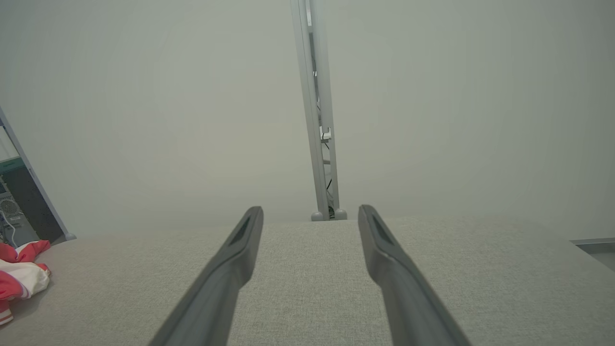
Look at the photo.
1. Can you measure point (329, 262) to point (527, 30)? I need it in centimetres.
68.1 cm
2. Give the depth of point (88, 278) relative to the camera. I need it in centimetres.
35.5 cm
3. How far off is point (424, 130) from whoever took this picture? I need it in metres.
0.621 m
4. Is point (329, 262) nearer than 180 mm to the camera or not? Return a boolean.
False
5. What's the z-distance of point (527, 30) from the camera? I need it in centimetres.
51.2 cm
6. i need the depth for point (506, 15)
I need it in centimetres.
50.7 cm
